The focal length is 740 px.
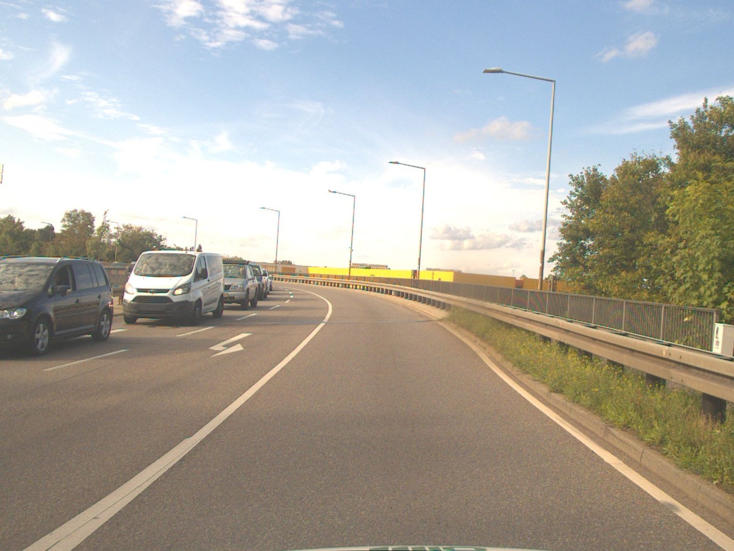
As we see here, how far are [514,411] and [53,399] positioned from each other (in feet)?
17.1

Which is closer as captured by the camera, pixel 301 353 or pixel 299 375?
pixel 299 375

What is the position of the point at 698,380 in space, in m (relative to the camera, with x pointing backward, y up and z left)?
(-6.28, -0.86, -2.85)

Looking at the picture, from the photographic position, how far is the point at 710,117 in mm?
28310

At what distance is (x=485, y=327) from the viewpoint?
55.5 feet

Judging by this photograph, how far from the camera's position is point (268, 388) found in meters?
9.76

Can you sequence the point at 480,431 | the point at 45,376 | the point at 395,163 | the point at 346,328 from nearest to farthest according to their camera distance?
the point at 480,431 → the point at 45,376 → the point at 346,328 → the point at 395,163

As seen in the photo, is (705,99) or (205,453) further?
(705,99)

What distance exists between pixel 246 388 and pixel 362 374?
210 cm

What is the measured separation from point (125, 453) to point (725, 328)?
9716 mm

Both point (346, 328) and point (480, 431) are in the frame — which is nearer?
point (480, 431)

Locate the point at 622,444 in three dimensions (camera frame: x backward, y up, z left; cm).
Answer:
(-666, -146, -232)

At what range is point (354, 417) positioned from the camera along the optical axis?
7.89m

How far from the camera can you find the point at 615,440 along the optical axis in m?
6.79

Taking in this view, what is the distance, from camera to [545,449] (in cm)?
660

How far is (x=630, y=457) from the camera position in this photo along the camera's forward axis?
6217 mm

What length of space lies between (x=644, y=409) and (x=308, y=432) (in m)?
3.16

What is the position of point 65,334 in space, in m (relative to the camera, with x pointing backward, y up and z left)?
(-13.39, -1.00, 5.38)

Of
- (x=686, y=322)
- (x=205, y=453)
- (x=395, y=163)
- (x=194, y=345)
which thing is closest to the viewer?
(x=205, y=453)

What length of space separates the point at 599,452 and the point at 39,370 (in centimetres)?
817

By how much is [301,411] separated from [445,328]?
1325cm

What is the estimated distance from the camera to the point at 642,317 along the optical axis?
642 inches

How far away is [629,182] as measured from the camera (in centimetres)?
2493
